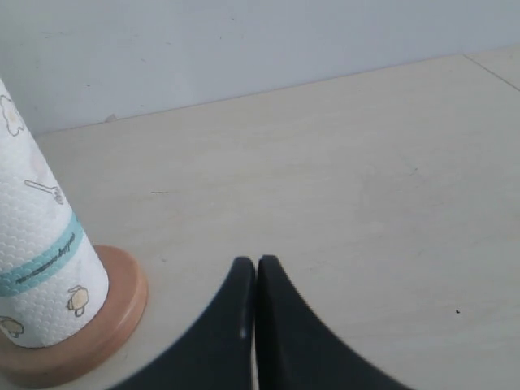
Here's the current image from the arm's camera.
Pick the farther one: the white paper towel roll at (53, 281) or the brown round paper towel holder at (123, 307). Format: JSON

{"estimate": "brown round paper towel holder"}

